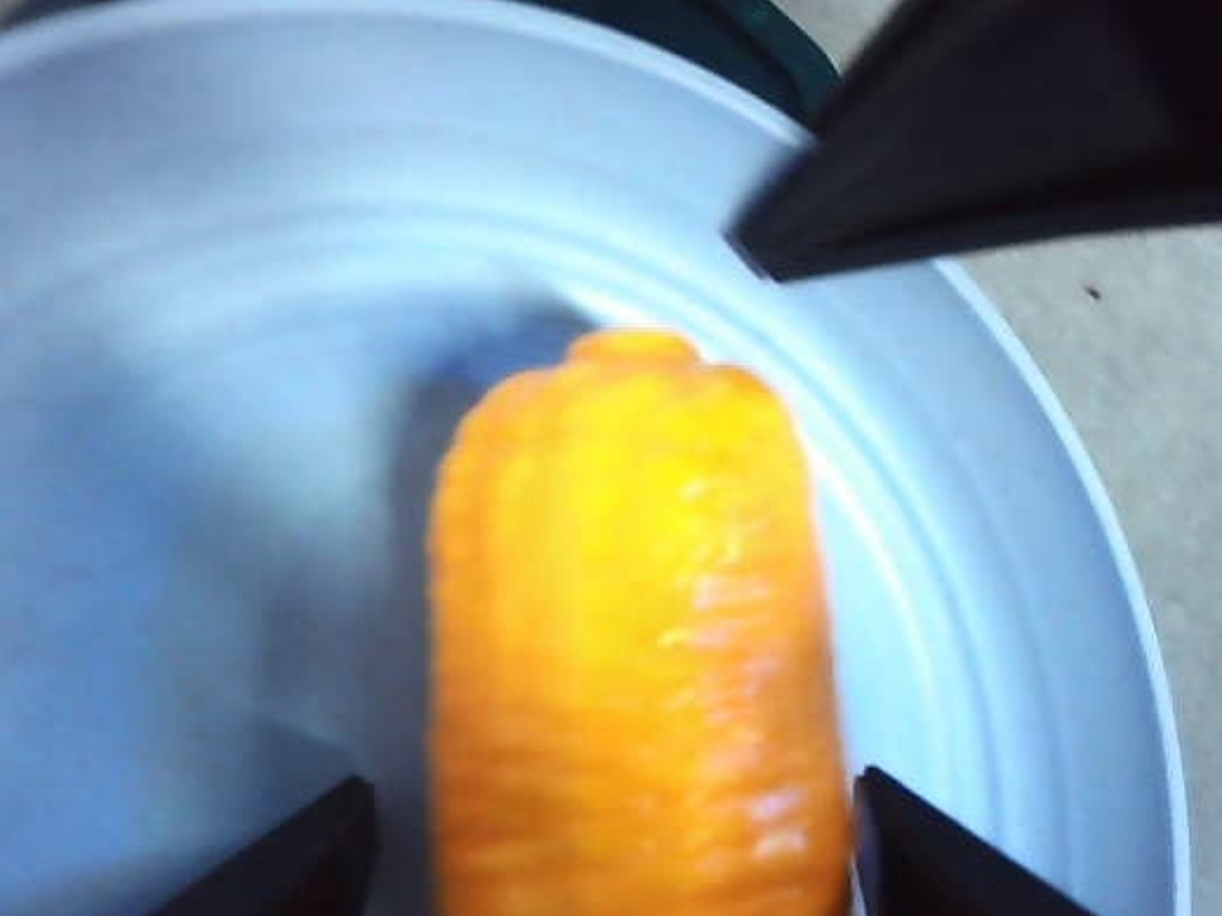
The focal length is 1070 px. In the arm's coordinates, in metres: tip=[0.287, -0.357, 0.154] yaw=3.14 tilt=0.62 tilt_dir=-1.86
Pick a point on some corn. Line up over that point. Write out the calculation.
Corn: at (639, 733)
Going straight down, the gripper lands at: (626, 802)
Error right in the picture: about -0.003 m
Error up in the picture: about 0.007 m
Picture right, in the arm's axes = (cos(yaw), sin(yaw)) = (cos(3.14), sin(3.14)) = (-1.000, 0.002)
Picture up, in the arm's axes = (-sin(yaw), cos(yaw)) = (-0.002, -1.000)
Move = error right * picture right + error up * picture up = -0.003 * (-1.000, 0.002) + 0.007 * (-0.002, -1.000) = (0.003, -0.007) m
Goal = tip + move = (0.287, -0.357) + (0.003, -0.007) = (0.290, -0.364) m
Distance to move = sqrt(0.003^2 + (-0.007)^2) = 0.008 m
Lined up to begin with (within 0.02 m)? 0.008 < 0.02, so yes
